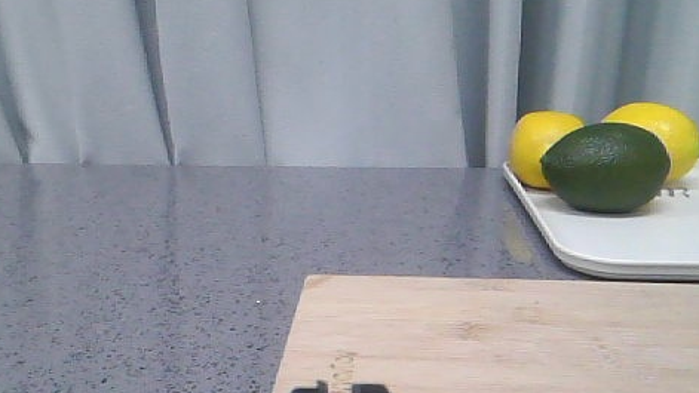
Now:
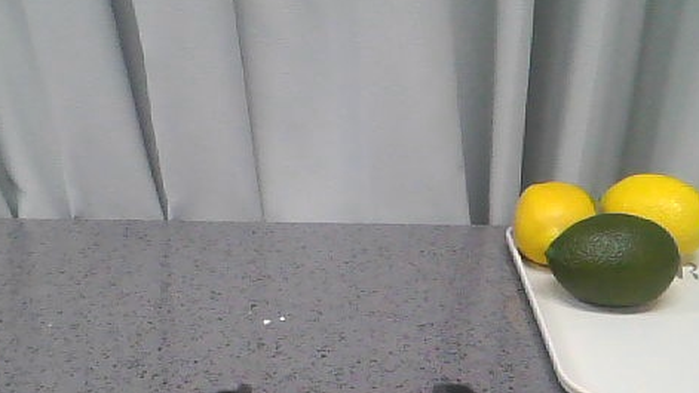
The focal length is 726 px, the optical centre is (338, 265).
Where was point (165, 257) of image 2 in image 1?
[172, 189]
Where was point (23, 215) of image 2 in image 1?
[33, 161]
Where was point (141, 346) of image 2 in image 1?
[149, 241]
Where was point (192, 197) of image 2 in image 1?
[198, 144]
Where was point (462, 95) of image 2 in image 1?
[457, 40]
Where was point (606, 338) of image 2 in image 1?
[600, 232]
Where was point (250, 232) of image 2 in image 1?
[254, 174]
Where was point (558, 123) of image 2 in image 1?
[550, 71]
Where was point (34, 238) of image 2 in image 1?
[45, 180]
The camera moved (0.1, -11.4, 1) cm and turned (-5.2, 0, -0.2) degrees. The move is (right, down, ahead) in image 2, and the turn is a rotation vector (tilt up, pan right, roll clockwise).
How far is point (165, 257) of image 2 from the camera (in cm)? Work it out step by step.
In image 1: (172, 189)
Lens distortion: small
Without the rotation = (172, 189) rotated by (5.2, 0, 0.2) degrees = (170, 121)
Parallax in y = 121 − 257 = -136 px
Pixels from centre = 121 − 265 = -144 px
Depth = (focal length × move down − pixels from centre × move ahead) ÷ parallax = (726 × (-11.4) − (-144) × 1) ÷ (-136) = (-8276.4 − (-144)) ÷ (-136) = -8132.4 ÷ (-136) = 59.8 cm
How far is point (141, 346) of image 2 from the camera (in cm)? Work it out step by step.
In image 1: (149, 241)
Lens distortion: small
Without the rotation = (149, 241) rotated by (5.2, 0, 0.2) degrees = (148, 174)
Parallax in y = 174 − 346 = -172 px
Pixels from centre = 174 − 265 = -91 px
Depth = (focal length × move down − pixels from centre × move ahead) ÷ parallax = (726 × (-11.4) − (-91) × 1) ÷ (-172) = (-8276.4 − (-91)) ÷ (-172) = -8185.4 ÷ (-172) = 47.6 cm
